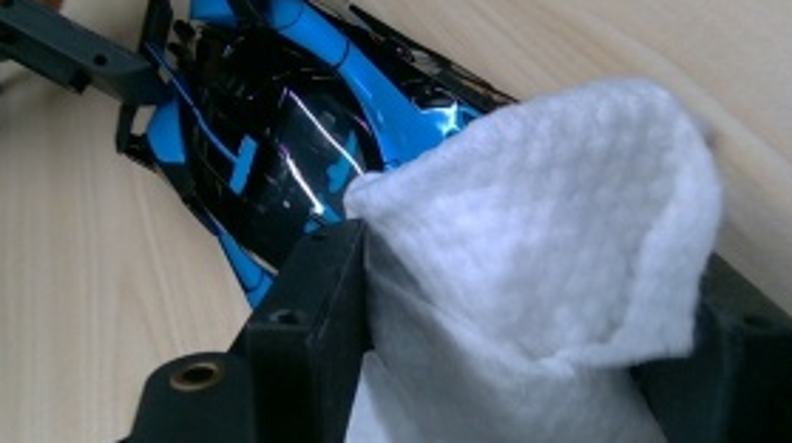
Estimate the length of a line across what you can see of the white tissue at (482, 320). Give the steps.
Actual span ≈ 4.5 cm
Endpoints: (369, 308), (691, 343)
Span in the image = sqrt((691 - 369)^2 + (343 - 308)^2) = 324 px
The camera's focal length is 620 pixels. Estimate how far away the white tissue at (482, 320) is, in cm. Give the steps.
Depth = focal length * actual span / span in the image = 620 * 4.5 / 324 = 8.6 cm
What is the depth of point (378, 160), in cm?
12.0
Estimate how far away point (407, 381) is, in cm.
8.9
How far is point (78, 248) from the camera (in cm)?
22.0
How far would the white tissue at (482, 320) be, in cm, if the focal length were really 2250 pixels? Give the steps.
Depth = focal length * actual span / span in the image = 2250 * 4.5 / 324 = 31.2 cm
